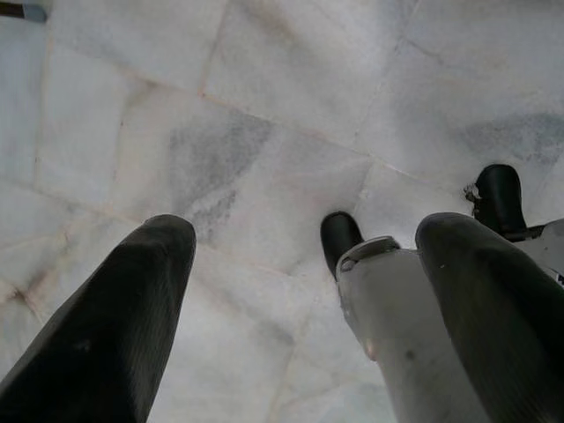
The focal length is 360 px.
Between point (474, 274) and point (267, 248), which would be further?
point (267, 248)

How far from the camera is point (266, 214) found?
63.1 centimetres

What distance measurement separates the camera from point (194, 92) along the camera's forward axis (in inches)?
23.74

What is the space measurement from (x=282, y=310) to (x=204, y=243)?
18.7 centimetres

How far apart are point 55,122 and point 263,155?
372mm

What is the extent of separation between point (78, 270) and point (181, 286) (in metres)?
0.689

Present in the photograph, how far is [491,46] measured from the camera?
0.566 metres

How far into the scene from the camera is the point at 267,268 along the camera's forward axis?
0.646 metres

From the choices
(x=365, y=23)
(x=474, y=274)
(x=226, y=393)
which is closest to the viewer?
(x=474, y=274)

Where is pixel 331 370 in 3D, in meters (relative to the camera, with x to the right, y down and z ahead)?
(0.087, 0.297, 0.674)

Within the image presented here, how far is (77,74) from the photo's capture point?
2.004 ft

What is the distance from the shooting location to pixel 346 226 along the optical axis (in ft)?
2.003

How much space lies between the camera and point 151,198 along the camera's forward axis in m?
0.639

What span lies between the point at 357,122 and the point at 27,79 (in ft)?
1.874

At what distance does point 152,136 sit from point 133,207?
133mm

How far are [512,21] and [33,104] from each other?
806 mm

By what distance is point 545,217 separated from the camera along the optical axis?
1.998 ft

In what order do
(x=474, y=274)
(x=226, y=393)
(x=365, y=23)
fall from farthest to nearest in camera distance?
(x=226, y=393), (x=365, y=23), (x=474, y=274)

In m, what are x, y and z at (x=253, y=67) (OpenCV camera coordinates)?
(-0.053, -0.239, 0.591)

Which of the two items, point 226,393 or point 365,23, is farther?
point 226,393

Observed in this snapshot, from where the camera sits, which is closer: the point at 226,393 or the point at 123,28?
the point at 123,28

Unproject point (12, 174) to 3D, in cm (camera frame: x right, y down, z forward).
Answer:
(-49.6, -6.8, 64.9)

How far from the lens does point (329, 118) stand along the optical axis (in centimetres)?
59.8
